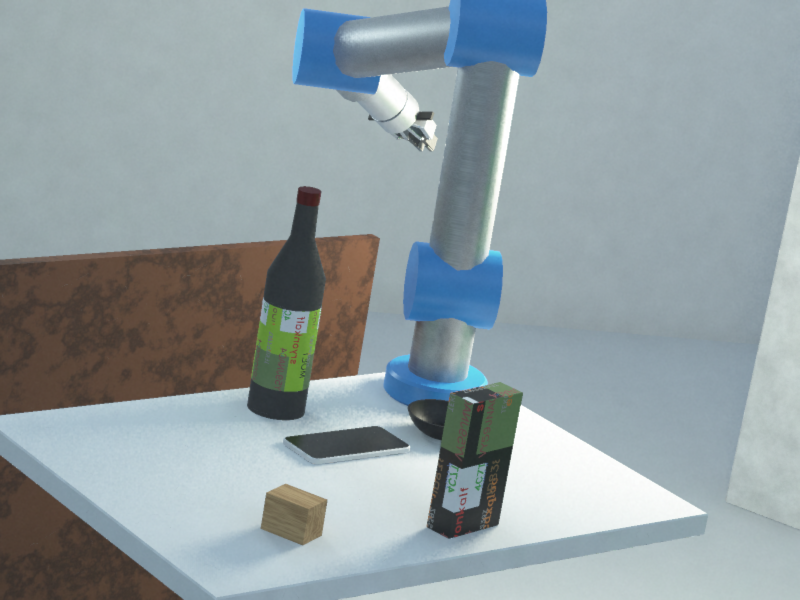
Operator: Tell me how wide the block @ (294,514) is. Give it in meters.
Robot: 0.07 meters
Operator: From this vantage point, how far off is the phone, in meters?
Robot: 3.25 meters
Operator: Find the real distance, not the image one, between the bottle @ (289,319) and the box @ (474,459). Give it in meters.
Robot: 0.38 meters
Operator: How wide do my fingers need to spread to hold the bottle, in meters?
Robot: 0.08 meters
Operator: How long is the bottle please, in meters?
Robot: 0.31 meters
Operator: Depth reading at the box @ (474,459), in meters?
Robot: 3.02 meters
